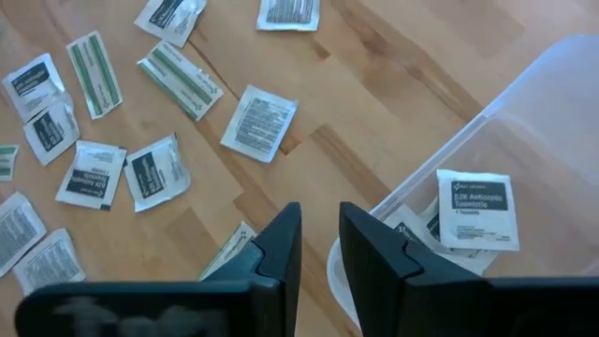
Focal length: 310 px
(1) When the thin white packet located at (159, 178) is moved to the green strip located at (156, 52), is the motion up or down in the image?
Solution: up
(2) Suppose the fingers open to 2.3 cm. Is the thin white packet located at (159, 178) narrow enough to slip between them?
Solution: no
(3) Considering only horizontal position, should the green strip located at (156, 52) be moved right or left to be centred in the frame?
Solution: right
